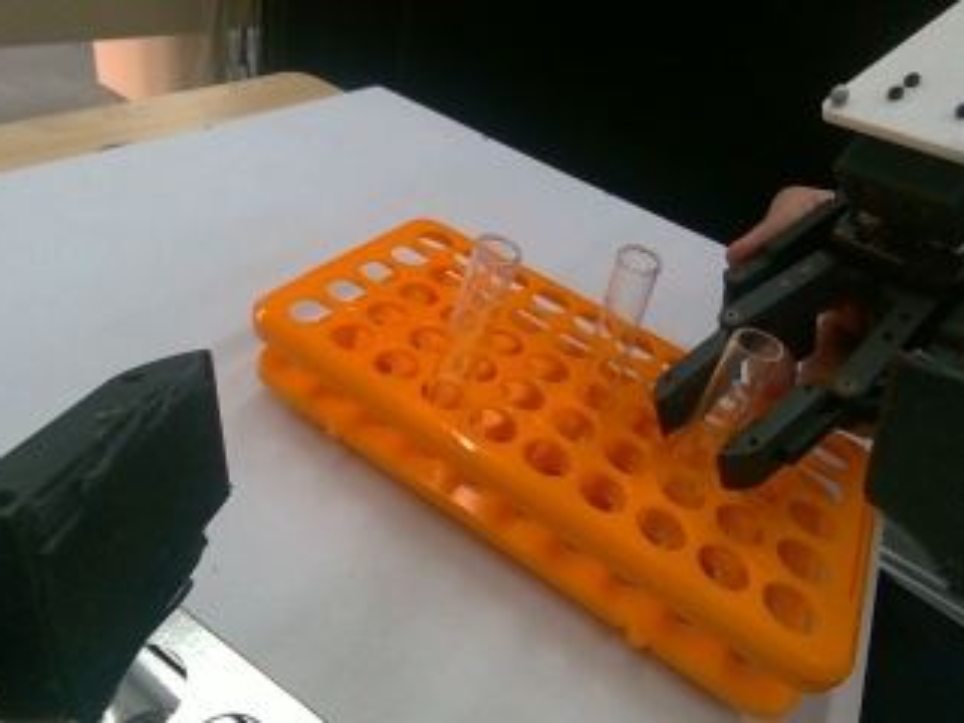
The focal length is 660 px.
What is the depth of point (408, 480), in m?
0.253
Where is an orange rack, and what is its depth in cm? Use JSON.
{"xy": [721, 573], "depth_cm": 21.9}
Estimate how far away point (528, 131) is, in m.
1.236
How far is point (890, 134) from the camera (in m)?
0.209
